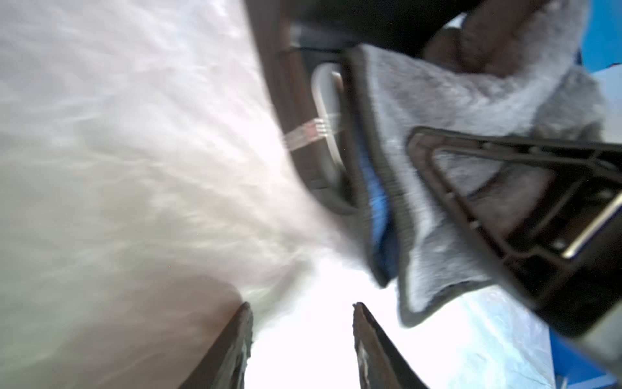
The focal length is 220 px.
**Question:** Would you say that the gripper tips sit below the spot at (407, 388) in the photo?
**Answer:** No

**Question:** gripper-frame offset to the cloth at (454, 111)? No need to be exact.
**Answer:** Right 0.06m, up 0.07m, forward 0.04m

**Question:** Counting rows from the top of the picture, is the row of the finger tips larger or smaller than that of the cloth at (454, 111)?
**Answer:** Larger

